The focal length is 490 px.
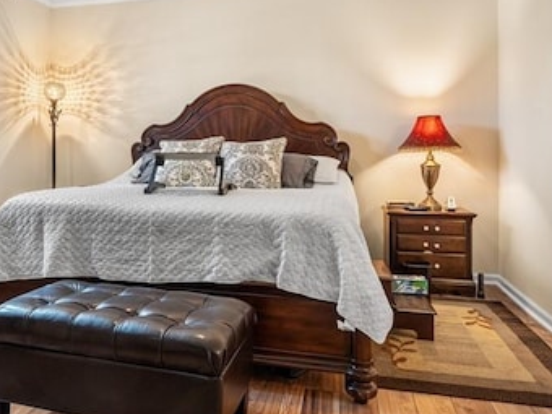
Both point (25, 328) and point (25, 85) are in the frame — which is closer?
point (25, 328)

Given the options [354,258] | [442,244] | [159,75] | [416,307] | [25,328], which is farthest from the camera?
[159,75]

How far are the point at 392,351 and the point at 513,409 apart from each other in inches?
25.1

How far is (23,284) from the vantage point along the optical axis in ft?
8.10

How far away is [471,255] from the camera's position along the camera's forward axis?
3.99m

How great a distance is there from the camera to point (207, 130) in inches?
171

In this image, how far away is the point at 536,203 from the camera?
11.6 ft

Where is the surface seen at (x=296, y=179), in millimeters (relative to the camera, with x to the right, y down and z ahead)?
(131, -219, 3727)

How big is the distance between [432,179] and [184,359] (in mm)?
2938

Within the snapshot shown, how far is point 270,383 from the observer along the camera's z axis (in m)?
2.41

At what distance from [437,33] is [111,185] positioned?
296 centimetres

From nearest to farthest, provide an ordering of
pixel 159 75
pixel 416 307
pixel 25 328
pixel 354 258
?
pixel 25 328, pixel 354 258, pixel 416 307, pixel 159 75

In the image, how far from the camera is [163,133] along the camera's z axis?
4.42m

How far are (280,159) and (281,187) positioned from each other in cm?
23

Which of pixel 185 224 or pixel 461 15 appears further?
pixel 461 15

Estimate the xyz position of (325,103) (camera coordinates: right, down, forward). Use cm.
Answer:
(42, -93, 436)

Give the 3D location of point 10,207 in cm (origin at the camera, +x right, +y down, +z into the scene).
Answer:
(-143, 0, 245)

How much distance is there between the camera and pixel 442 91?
4.25m

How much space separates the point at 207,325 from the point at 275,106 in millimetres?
2891

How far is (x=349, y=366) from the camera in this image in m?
2.28

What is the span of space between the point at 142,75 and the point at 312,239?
3.09 meters

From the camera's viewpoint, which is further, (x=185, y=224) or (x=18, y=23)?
(x=18, y=23)

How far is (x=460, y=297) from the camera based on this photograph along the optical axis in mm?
3874
